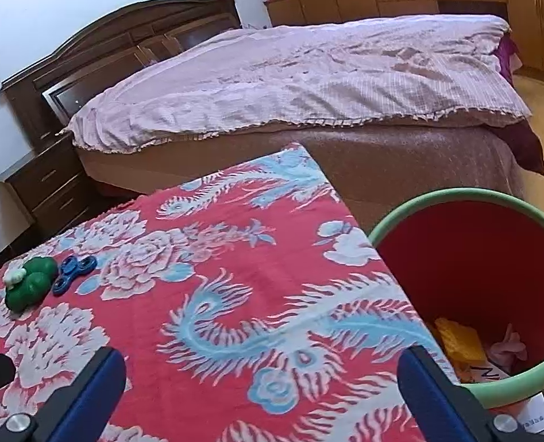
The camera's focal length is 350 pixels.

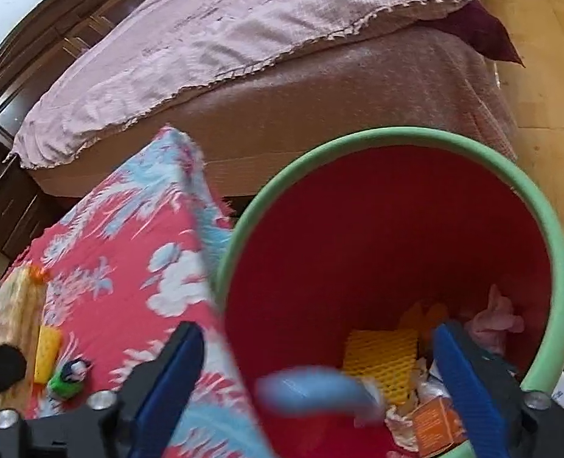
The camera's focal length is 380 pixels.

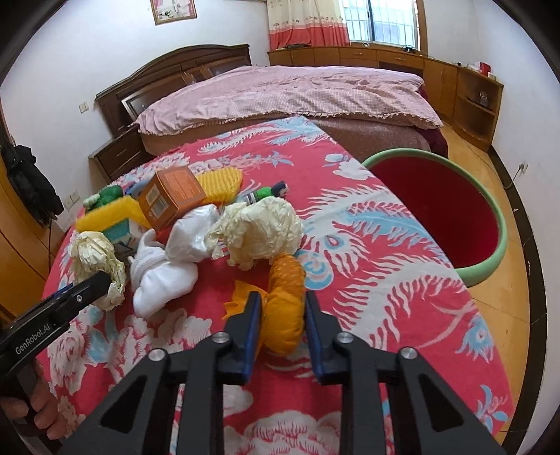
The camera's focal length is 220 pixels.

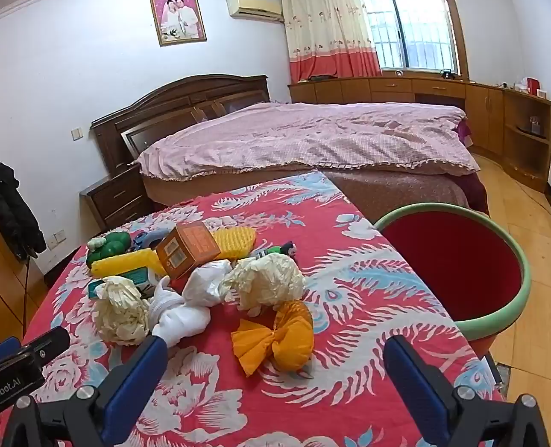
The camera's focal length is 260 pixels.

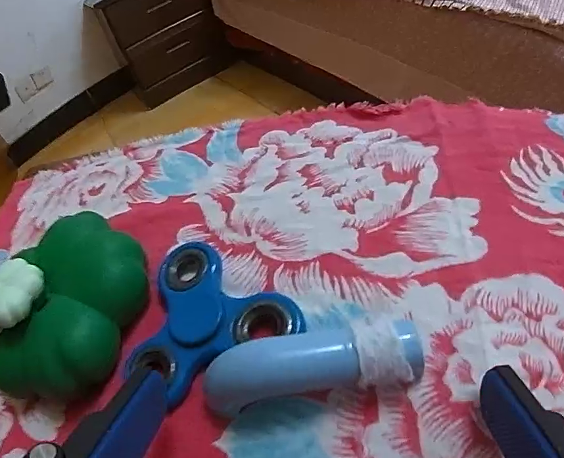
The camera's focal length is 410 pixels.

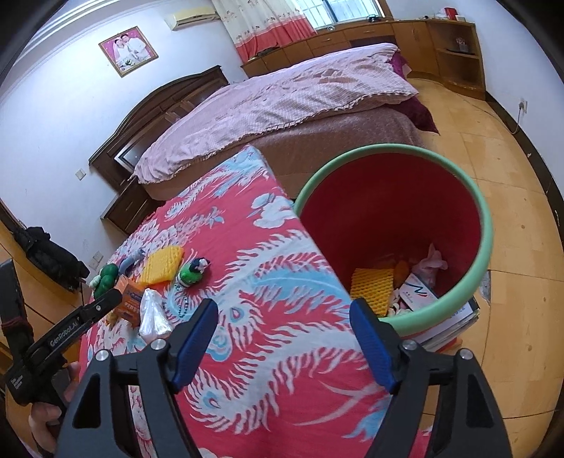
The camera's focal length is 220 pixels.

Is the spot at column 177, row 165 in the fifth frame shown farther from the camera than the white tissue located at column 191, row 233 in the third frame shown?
yes
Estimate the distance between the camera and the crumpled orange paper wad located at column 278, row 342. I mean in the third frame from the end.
17.7 cm
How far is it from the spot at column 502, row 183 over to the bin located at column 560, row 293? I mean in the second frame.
9.0 cm
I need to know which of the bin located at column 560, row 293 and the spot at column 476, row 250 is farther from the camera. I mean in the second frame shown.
the spot at column 476, row 250
